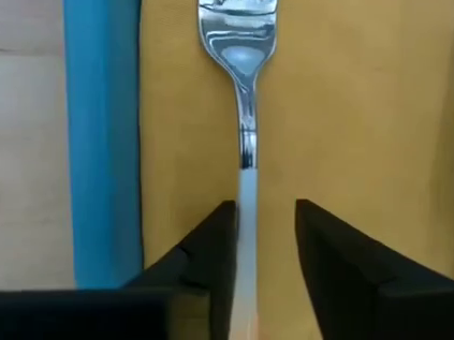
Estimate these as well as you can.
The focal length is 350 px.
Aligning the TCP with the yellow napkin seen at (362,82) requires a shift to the right.
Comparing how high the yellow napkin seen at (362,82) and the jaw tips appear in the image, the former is higher.
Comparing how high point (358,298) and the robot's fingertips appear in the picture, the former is lower.
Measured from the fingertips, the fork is 6 cm away.
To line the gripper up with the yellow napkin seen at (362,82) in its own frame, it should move 3 cm right and 4 cm up.
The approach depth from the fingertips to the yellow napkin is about 2 cm.
